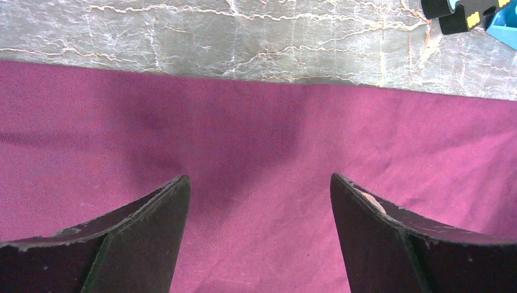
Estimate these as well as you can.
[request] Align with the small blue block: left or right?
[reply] Right.
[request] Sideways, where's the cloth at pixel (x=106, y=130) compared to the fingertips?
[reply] 80 millimetres to the left.
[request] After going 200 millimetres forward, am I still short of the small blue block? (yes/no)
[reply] No.
